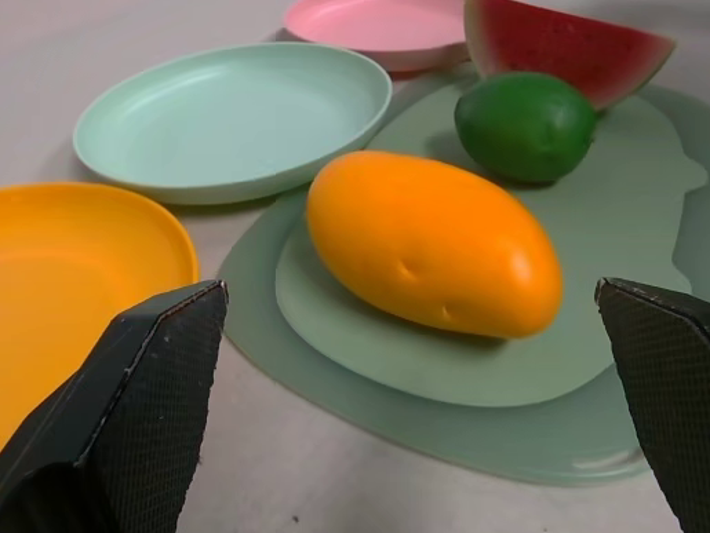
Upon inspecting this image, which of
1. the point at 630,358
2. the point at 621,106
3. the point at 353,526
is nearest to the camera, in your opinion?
the point at 630,358

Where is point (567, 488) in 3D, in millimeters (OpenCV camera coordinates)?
(66, 69, 167)

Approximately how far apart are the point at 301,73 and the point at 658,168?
0.239m

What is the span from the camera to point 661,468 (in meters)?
0.081

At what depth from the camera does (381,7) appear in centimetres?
48.7

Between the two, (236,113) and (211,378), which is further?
(236,113)

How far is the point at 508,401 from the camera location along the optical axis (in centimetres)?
18.9

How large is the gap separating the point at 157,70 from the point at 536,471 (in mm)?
353

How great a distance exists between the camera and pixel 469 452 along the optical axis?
0.583 ft

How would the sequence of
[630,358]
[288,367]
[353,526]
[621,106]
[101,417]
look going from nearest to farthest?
1. [101,417]
2. [630,358]
3. [353,526]
4. [288,367]
5. [621,106]

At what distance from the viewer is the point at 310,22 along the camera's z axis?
1.514 feet

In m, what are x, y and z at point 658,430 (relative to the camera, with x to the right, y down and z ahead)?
(0.047, 0.025, 0.082)

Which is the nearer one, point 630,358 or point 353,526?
point 630,358

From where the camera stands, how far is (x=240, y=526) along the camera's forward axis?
17.0cm

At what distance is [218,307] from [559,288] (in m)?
0.114

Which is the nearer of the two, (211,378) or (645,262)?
(211,378)

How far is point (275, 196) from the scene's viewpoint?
284mm

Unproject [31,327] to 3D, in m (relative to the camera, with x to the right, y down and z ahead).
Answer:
(-0.141, 0.026, 0.238)

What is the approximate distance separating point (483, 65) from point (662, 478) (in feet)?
0.978

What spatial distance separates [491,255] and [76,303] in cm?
18.2

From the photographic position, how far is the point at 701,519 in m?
0.071

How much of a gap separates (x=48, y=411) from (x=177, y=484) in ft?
0.075

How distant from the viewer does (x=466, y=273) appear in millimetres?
165
